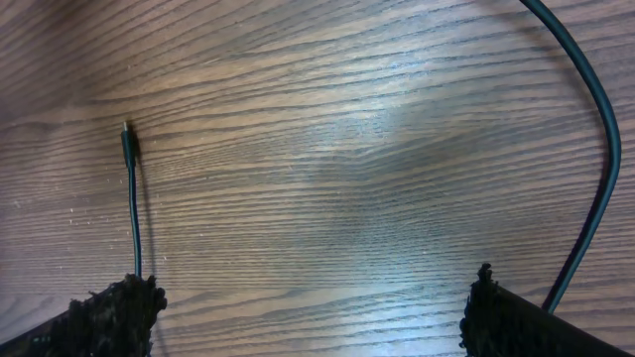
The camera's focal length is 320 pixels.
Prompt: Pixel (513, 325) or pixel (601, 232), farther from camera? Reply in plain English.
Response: Pixel (601, 232) is farther.

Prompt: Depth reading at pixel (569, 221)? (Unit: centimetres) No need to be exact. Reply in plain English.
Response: 17 centimetres or so.

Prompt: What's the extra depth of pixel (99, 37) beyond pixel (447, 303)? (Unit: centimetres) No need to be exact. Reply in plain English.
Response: Estimated 3 centimetres.

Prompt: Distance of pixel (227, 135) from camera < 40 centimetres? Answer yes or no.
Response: Yes.

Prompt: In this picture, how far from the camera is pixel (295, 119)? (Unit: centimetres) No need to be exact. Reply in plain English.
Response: Depth: 20 centimetres.

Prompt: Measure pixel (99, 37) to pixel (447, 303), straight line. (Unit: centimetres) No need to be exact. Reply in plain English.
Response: Estimated: 30 centimetres.

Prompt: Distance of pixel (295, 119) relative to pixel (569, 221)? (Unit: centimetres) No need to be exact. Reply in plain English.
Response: They're about 16 centimetres apart.

